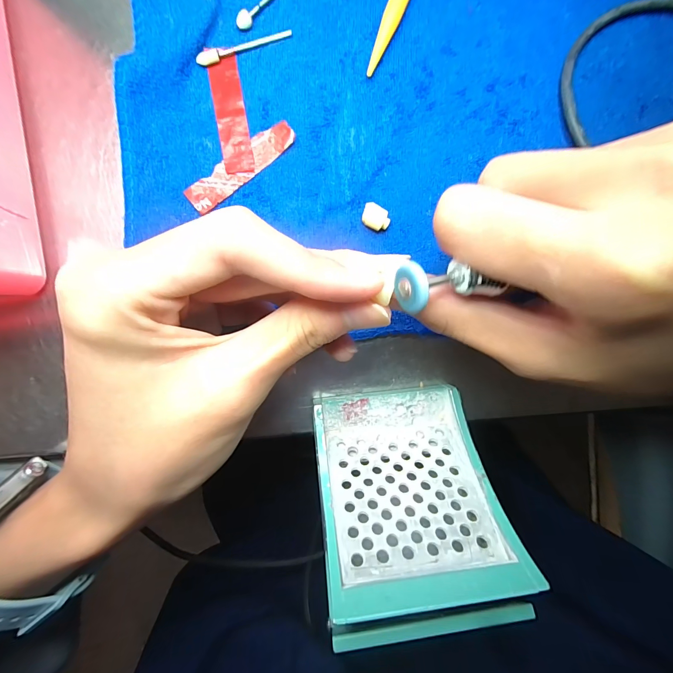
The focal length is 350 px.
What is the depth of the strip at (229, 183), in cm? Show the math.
Endpoints: (191, 205), (290, 127)
Physical span ≈ 6.0 cm
Apparent span = √((290 - 191)² + (205 - 127)²) = 126 px
Distance from the camera = focal length × physical span / apparent span = 350 × 6.0 / 126 = 16.7 cm
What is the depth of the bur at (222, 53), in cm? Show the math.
Endpoints: (195, 61), (292, 34)
Physical span ≈ 4.7 cm
Apparent span = √((292 - 195)² + (61 - 34)²) = 101 px
Distance from the camera = focal length × physical span / apparent span = 350 × 4.7 / 101 = 16.3 cm
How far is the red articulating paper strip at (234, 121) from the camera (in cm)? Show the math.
Endpoints: (222, 58), (242, 172)
Physical span ≈ 5.5 cm
Apparent span = √((242 - 222)² + (172 - 58)²) = 116 px
Distance from the camera = focal length × physical span / apparent span = 350 × 5.5 / 116 = 16.6 cm
